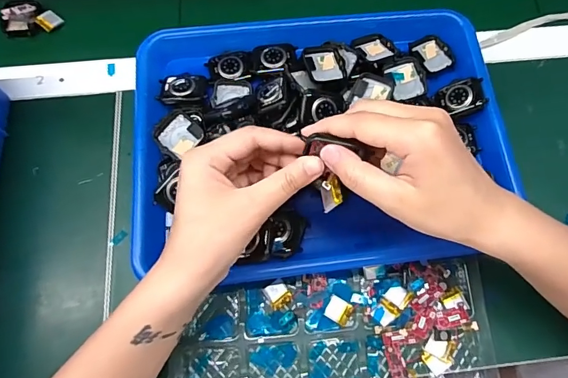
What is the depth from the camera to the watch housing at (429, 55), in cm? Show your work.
Edges: (420, 39), (446, 69)
Real size parallel to the image plane ~ 3.9 cm
Size in pixels = sqrt((446 - 420)**2 + (69 - 39)**2) = 40 px
Focal length ~ 420 px
Distance = focal length * real size / size in pixels = 420 * 3.9 / 40 = 41.0 cm
